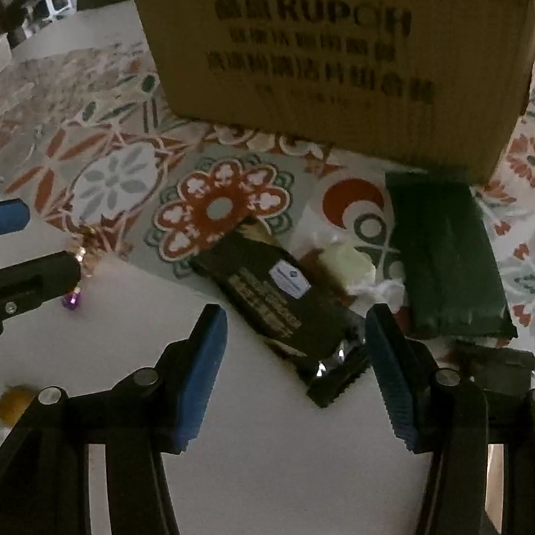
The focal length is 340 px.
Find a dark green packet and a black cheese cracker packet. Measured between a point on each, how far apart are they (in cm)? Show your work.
Dark green packet: at (452, 278), depth: about 13.8 cm
Black cheese cracker packet: at (298, 316), depth: about 13.4 cm
Offset in the image plane: about 6.9 cm
Depth offset = 13.8 - 13.4 = 0.4 cm
Distance = sqrt(offset in the image plane^2 + depth offset^2) = sqrt(6.9^2 + 0.4^2) = 6.9 cm
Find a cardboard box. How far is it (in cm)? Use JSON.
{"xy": [375, 20], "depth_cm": 13.1}
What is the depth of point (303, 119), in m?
0.198
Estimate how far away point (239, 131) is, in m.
0.229
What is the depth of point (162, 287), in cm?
15.8
